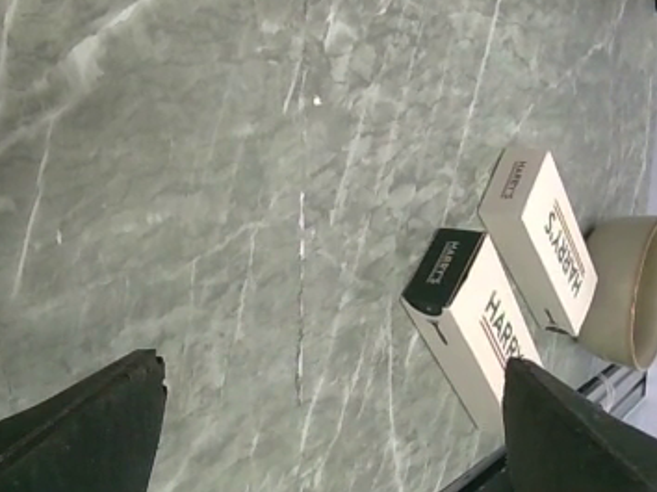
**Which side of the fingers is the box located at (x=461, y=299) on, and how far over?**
6.0 cm right to line up with the box located at (x=461, y=299).

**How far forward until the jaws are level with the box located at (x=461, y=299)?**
17.6 cm from the fingertips.

